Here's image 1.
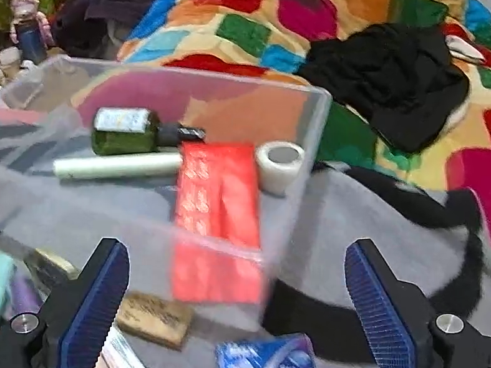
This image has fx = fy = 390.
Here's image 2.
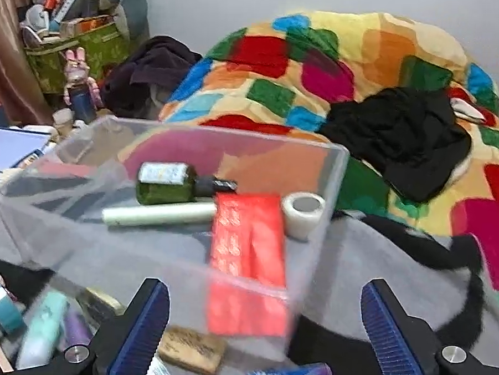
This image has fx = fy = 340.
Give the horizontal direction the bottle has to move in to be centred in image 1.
right

